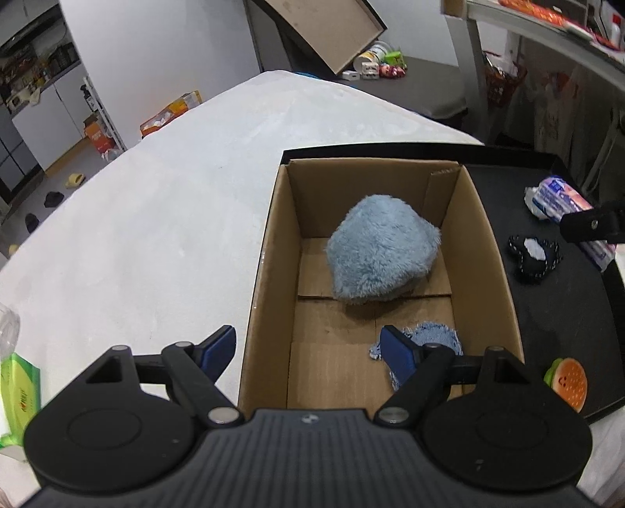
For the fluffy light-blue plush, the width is 7.6 cm.
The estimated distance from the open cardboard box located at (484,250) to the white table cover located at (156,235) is 36.7 cm.
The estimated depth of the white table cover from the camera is 34.8 cm.
